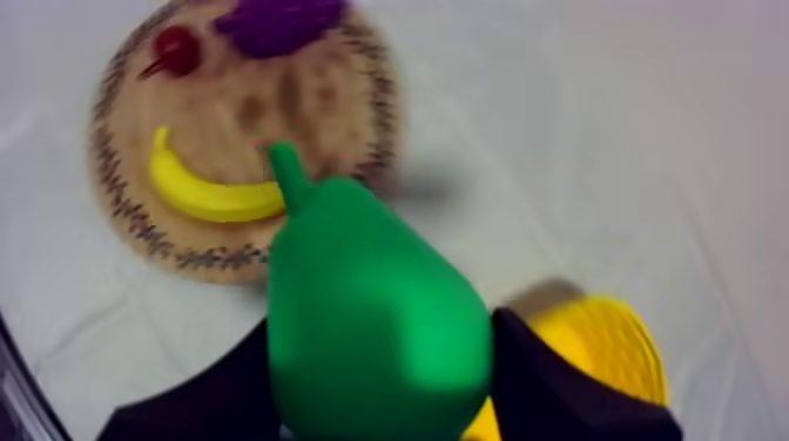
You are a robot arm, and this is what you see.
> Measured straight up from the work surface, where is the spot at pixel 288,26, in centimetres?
4.0
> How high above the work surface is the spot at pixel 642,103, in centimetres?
0.0
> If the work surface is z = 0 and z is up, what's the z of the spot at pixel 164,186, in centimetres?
2.8
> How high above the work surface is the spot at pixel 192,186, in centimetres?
3.1
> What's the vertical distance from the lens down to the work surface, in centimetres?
39.6
